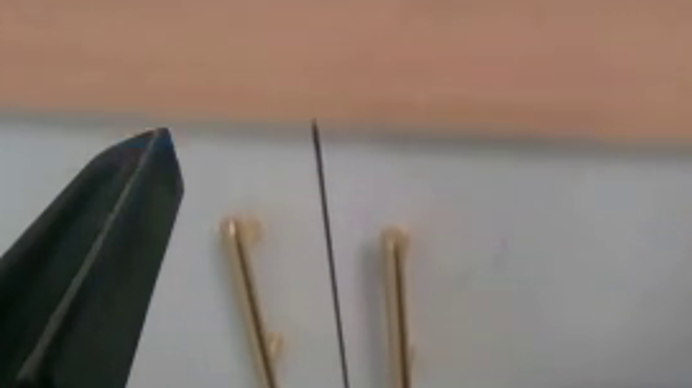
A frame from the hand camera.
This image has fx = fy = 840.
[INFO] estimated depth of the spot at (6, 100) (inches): 15.6
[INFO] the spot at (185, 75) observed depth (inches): 15.2
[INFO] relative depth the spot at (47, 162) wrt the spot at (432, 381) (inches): -3.4
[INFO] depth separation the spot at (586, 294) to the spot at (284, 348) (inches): 3.3
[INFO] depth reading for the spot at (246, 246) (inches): 17.4
